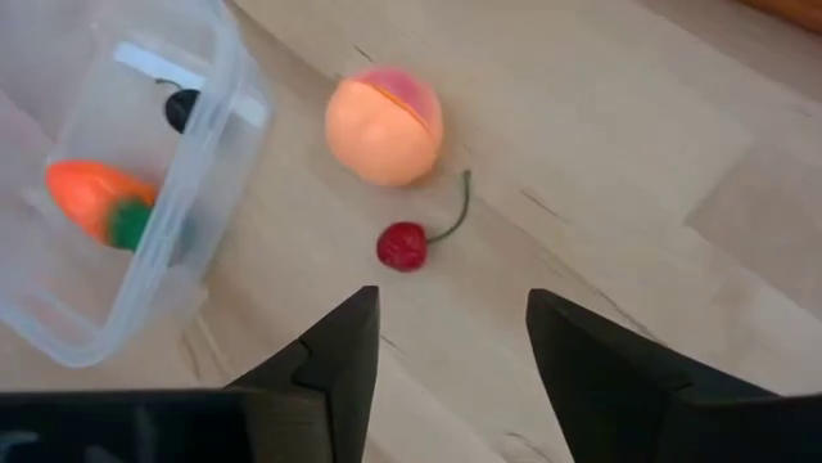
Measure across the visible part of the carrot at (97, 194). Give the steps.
True size ≈ 3.5 cm
Opposite edges: (83, 229), (109, 165)
Size in pixels = sqrt((109 - 83)^2 + (229 - 165)^2) = 69 px
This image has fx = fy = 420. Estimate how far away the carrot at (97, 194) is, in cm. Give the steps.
Depth = focal length * true size / size in pixels = 420 * 3.5 / 69 = 21.3 cm
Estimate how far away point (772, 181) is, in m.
0.178
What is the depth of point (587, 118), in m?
0.194
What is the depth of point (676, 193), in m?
0.187
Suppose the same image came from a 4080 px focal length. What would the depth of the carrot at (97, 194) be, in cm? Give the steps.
Depth = focal length * true size / size in pixels = 4080 * 3.5 / 69 = 207.0 cm
